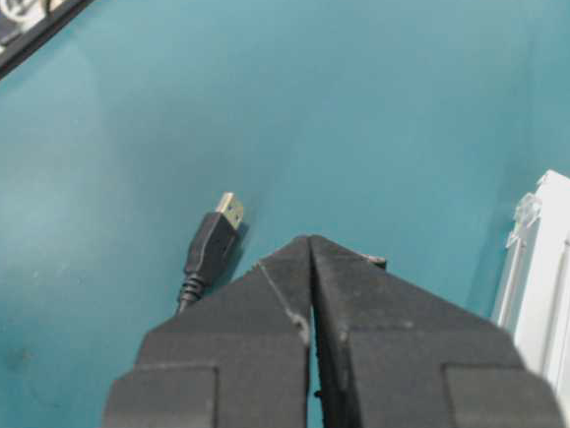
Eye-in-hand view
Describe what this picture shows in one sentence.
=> A dark gripper reaches over a teal surface where a black USB connector lies, with a white and clear plastic object at the right edge.
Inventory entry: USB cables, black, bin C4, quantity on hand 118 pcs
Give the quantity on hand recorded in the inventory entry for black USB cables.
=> The entry records 118 pcs on hand.
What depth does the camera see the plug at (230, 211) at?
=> Maybe 25.9 centimeters.
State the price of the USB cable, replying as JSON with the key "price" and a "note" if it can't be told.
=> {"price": null, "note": "The price can't be told from the photo."}
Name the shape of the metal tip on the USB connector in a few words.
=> Flat and rectangular
